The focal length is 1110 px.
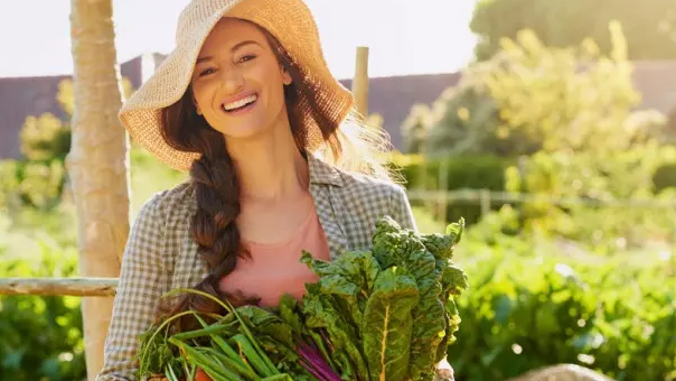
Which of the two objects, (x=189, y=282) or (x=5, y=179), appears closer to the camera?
(x=189, y=282)

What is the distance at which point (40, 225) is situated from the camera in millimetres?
14036

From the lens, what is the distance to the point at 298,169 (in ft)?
8.78

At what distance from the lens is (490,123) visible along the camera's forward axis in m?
21.8

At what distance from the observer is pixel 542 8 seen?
3998cm

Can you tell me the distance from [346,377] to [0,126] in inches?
1244

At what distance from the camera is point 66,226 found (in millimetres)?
13076

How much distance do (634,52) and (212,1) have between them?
37160 millimetres

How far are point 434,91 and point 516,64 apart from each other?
970cm

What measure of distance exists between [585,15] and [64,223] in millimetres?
28535

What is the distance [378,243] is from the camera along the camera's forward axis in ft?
6.92

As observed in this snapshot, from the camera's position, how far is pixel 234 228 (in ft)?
8.10

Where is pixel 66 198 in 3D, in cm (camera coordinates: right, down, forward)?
(-352, 11, 1454)

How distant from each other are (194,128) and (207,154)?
0.09 metres

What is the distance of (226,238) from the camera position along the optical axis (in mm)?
2428

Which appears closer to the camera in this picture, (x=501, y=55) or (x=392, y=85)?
(x=501, y=55)

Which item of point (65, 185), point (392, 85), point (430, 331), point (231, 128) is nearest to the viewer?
point (430, 331)

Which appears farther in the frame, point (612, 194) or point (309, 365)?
point (612, 194)

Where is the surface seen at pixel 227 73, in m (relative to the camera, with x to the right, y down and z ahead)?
(-0.25, -0.26, 2.48)

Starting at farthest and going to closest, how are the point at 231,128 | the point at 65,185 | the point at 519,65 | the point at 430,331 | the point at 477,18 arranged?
1. the point at 477,18
2. the point at 519,65
3. the point at 65,185
4. the point at 231,128
5. the point at 430,331

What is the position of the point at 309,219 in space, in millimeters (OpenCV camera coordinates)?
(-66, 66, 2565)

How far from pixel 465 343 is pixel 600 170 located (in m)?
10.2

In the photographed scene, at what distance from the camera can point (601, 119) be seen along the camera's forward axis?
2006cm
